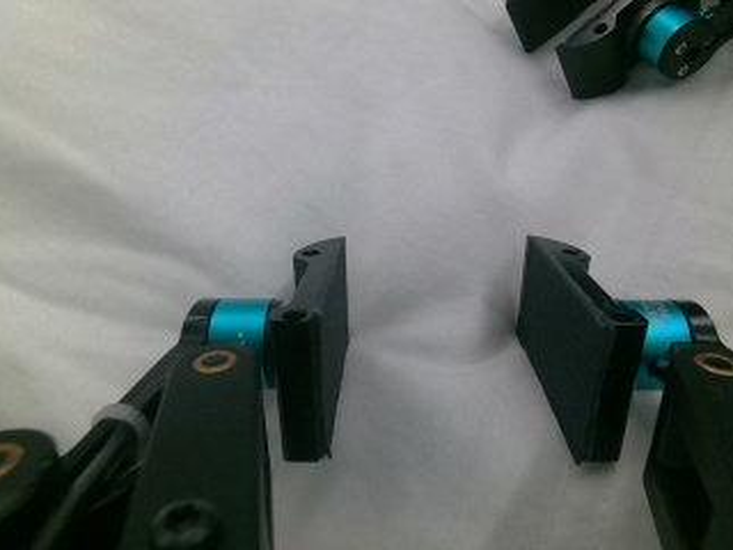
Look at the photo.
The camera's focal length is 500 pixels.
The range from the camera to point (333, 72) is 17.9 cm.
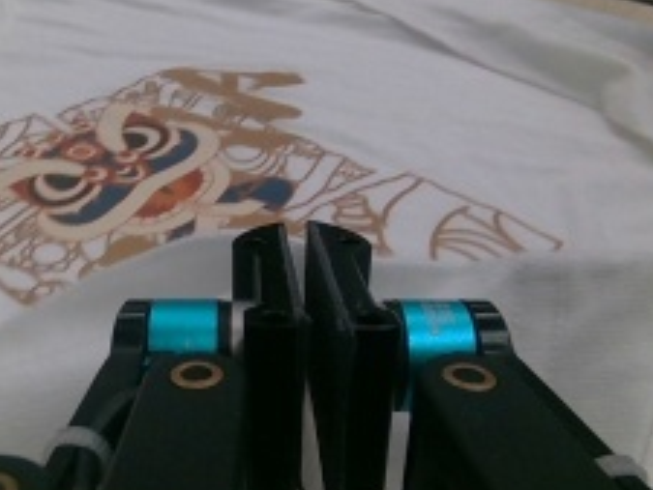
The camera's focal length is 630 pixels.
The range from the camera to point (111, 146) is 28.5 cm.
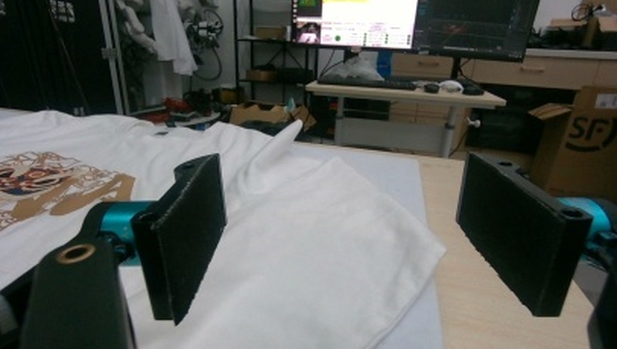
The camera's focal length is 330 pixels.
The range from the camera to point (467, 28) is 138.5 cm.
